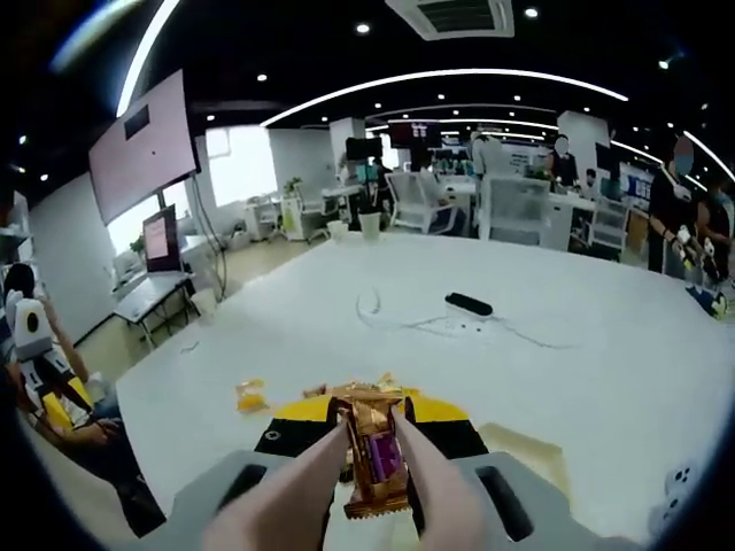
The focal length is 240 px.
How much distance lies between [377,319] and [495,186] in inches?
51.83

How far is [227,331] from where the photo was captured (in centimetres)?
52.8

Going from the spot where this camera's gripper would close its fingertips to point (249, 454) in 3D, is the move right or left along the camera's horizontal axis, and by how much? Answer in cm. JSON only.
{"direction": "left", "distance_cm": 4.8}

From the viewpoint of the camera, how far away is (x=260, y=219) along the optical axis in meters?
4.14

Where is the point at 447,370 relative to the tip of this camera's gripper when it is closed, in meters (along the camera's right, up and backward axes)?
(0.114, -0.086, -0.241)

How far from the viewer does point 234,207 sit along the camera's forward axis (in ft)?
13.82

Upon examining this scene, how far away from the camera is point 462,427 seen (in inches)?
2.78

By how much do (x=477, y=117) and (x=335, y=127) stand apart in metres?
3.55

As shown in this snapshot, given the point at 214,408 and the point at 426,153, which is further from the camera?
the point at 426,153

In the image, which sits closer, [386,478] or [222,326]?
[386,478]

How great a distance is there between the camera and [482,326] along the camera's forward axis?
17.82 inches

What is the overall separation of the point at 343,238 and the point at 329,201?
274.3cm

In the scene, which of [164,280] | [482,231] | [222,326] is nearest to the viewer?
[222,326]

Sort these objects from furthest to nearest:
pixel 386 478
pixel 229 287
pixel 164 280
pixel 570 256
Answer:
pixel 229 287 > pixel 570 256 > pixel 164 280 > pixel 386 478

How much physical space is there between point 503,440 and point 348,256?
0.76 metres

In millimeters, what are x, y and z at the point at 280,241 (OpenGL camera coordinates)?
(-1589, 747, -4037)

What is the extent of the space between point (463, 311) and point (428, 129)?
2.57 m

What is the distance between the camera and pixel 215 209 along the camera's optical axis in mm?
3875

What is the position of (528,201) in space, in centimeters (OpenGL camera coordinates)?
(101.5, 53.2, -126.3)

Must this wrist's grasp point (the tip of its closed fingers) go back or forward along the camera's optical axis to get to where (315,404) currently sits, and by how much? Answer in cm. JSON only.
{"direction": "back", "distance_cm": 3.7}

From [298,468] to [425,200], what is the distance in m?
2.08

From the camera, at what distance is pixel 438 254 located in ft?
2.66

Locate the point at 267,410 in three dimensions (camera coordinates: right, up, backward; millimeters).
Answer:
(-166, -201, -325)

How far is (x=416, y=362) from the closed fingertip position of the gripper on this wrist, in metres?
0.29

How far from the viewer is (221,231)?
4055 mm

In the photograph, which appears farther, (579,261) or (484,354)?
(579,261)

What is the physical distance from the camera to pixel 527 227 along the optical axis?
136.7cm
